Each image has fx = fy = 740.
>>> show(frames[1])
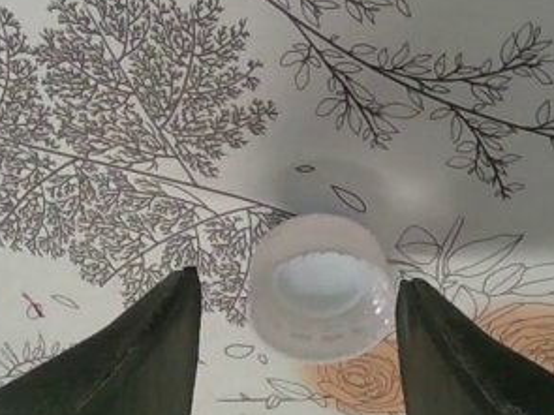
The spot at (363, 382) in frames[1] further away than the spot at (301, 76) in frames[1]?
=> yes
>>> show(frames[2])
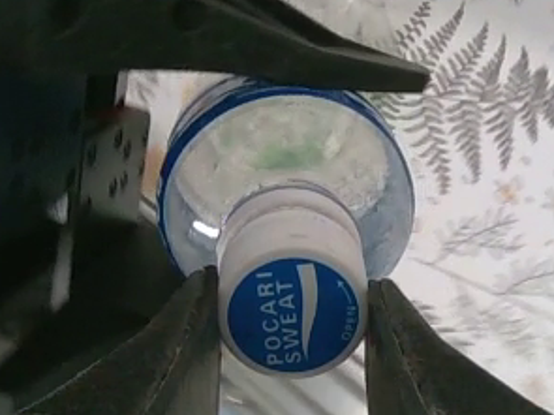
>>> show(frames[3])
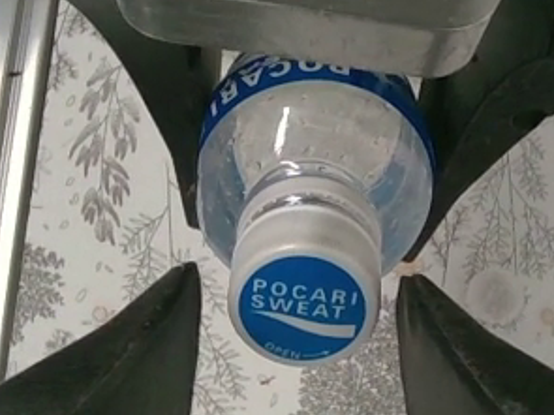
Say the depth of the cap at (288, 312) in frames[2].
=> 0.118m from the camera.
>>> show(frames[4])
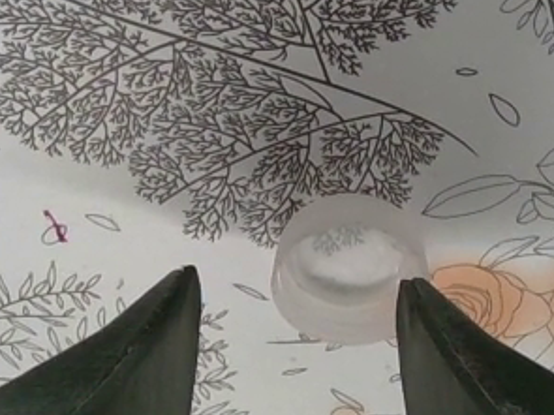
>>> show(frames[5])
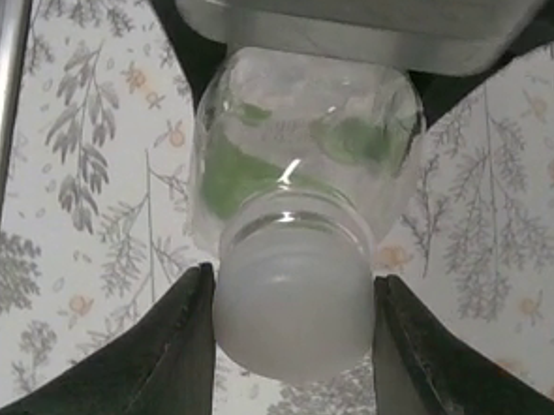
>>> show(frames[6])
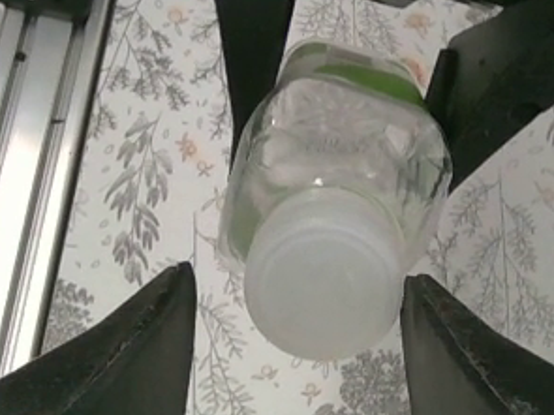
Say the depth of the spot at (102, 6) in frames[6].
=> The camera is 0.492m from the spot at (102, 6) in frames[6].
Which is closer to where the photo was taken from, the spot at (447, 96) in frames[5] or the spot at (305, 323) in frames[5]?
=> The nearer one is the spot at (305, 323) in frames[5].
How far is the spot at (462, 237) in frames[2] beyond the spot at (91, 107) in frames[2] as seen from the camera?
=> Around 0.189m, I think.
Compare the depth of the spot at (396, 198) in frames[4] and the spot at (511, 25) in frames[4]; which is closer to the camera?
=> The spot at (511, 25) in frames[4] is closer to the camera.
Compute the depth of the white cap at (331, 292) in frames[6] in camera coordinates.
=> It's about 0.148m away.
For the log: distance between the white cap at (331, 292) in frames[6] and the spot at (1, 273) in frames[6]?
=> I get 0.323m.
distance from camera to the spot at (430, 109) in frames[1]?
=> I'd say 0.140m.
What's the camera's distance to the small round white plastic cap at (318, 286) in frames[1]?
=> It's roughly 0.153m from the lens.
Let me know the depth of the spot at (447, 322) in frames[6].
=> I'd say 0.113m.
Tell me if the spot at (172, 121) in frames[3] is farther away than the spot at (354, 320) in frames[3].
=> yes
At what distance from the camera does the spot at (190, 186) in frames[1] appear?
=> 0.167m or so.
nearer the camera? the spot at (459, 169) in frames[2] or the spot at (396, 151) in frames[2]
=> Closer: the spot at (396, 151) in frames[2]
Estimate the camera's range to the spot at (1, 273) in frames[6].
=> The depth is 0.424m.
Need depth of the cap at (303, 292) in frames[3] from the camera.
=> Roughly 0.140m from the viewpoint.
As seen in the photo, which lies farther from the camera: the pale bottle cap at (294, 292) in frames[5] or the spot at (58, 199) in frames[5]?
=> That's the spot at (58, 199) in frames[5].
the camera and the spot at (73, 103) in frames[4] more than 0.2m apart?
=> no
